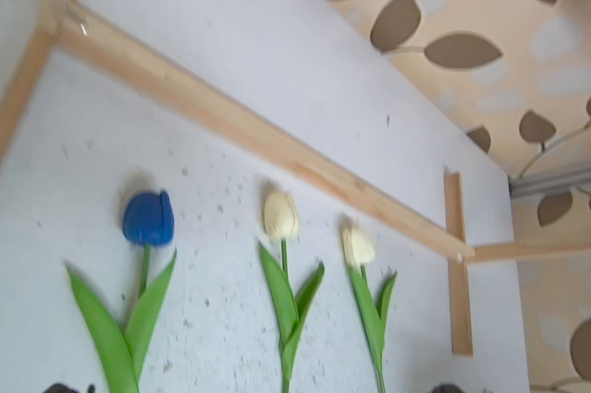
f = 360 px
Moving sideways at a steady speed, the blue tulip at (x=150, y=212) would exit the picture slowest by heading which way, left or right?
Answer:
Right
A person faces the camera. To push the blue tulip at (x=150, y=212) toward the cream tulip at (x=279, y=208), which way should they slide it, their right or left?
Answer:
Left
